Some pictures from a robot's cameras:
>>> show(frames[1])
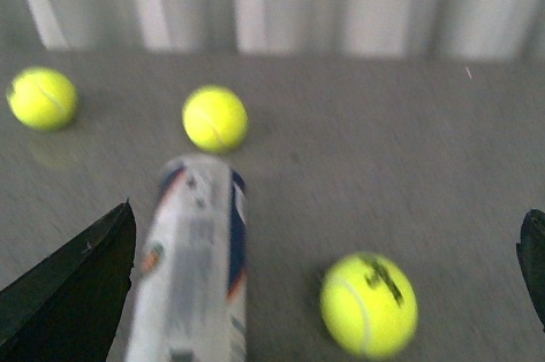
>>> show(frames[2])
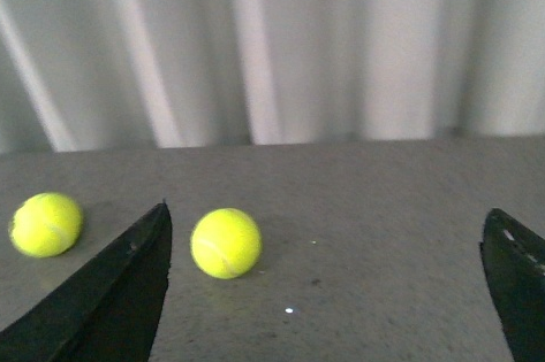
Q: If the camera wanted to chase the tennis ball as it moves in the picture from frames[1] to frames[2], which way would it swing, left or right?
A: left
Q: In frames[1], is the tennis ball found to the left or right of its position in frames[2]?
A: right
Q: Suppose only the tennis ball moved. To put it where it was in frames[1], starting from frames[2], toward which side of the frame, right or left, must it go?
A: right
